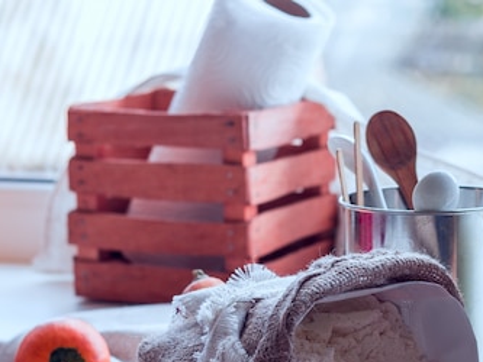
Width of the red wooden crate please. 0.16 metres.
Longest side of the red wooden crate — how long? 0.23 metres.
